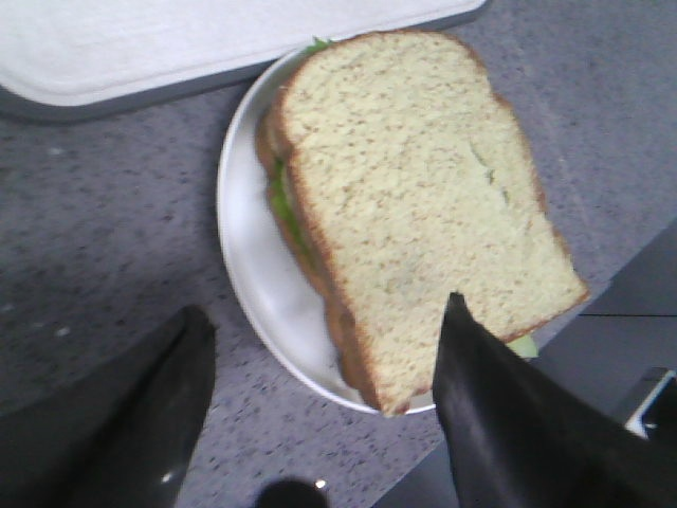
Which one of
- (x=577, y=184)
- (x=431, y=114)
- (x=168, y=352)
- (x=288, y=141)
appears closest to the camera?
(x=168, y=352)

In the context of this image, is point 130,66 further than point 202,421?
Yes

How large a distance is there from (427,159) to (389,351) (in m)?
0.078

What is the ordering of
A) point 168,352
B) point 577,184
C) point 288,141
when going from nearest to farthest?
point 168,352, point 288,141, point 577,184

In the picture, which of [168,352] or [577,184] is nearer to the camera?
[168,352]

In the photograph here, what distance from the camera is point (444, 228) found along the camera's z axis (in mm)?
211

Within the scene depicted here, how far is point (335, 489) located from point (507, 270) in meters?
0.126

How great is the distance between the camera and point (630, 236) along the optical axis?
39.2 centimetres

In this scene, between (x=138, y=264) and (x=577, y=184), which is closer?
(x=138, y=264)

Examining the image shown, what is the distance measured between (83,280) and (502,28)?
297 millimetres

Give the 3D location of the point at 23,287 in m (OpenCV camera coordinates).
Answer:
(-0.112, 0.020, 0.186)

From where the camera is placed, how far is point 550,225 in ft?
0.759

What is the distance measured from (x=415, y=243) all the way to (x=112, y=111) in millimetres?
130

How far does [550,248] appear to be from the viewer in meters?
0.230

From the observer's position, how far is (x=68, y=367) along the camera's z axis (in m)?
0.190

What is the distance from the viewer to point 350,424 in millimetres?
247

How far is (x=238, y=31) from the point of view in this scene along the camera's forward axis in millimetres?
236

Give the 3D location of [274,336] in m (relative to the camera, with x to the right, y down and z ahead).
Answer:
(-0.027, 0.044, 0.215)

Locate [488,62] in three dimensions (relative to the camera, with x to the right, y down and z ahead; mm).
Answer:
(95, -107, 334)

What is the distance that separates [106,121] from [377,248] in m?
0.118

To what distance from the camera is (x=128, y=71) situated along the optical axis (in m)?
0.208

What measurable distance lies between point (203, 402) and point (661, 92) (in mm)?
483

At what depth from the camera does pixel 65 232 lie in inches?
7.65
